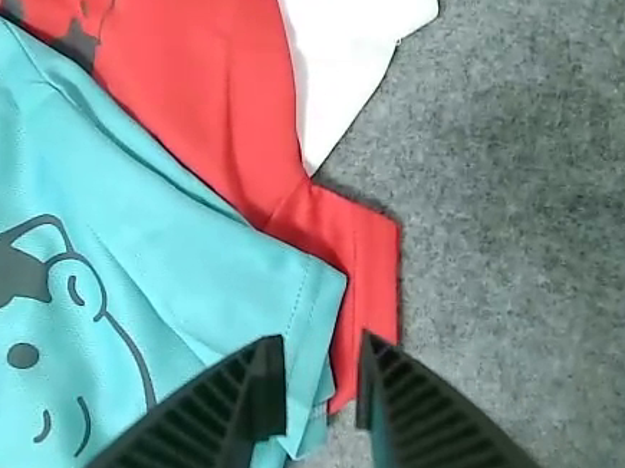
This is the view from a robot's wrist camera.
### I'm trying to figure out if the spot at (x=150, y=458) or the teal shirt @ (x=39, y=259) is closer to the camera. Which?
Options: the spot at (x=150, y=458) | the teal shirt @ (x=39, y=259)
the spot at (x=150, y=458)

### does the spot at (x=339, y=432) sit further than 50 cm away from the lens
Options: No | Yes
No

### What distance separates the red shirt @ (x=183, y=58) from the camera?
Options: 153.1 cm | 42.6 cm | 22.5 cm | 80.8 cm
22.5 cm

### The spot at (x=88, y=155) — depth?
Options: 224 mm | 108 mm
224 mm

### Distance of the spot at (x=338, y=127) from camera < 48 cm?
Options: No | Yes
Yes

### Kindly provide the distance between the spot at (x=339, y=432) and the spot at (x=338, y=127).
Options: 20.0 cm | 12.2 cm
12.2 cm

